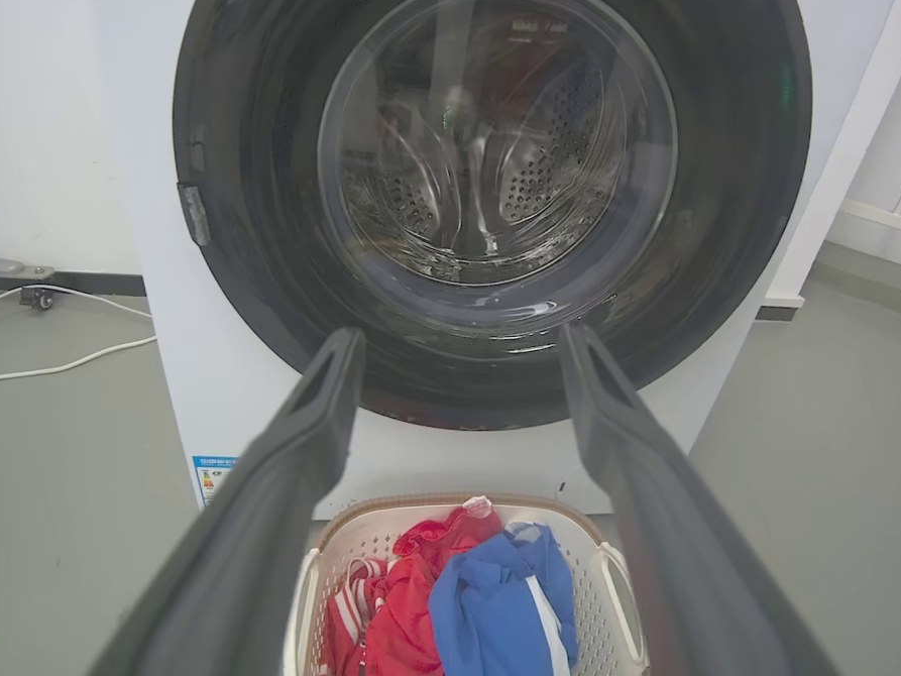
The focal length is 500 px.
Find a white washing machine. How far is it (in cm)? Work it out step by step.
Pixel: (463, 152)
Endpoints: (136, 237), (781, 237)
Apparent span = 781 − 136 = 645 px
Actual span ≈ 56.0 cm
Distance = focal length × actual span / apparent span = 500 × 56.0 / 645 = 43.4 cm
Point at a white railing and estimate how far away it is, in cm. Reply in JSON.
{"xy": [894, 218], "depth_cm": 159.6}
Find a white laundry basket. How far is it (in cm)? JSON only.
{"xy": [364, 529], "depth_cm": 52.5}
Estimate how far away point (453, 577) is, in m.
0.47
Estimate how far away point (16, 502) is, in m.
0.63
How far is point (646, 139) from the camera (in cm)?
42.6
